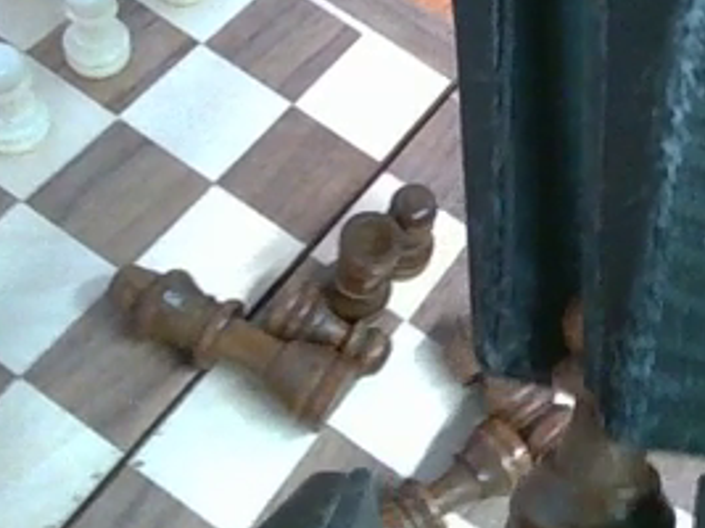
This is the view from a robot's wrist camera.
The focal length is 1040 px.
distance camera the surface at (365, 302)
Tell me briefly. 23.7 cm or so.
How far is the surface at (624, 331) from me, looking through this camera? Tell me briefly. The camera is 7.7 cm from the surface at (624, 331).
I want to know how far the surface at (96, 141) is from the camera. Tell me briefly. It's roughly 26.1 cm from the lens.
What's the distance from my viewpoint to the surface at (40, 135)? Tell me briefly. It's roughly 25.9 cm from the lens.
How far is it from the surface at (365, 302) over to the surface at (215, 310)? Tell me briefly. They're about 3.3 cm apart.
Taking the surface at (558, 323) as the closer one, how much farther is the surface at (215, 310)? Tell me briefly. 13.7 cm, approximately.
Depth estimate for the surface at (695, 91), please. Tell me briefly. The depth is 6.8 cm.
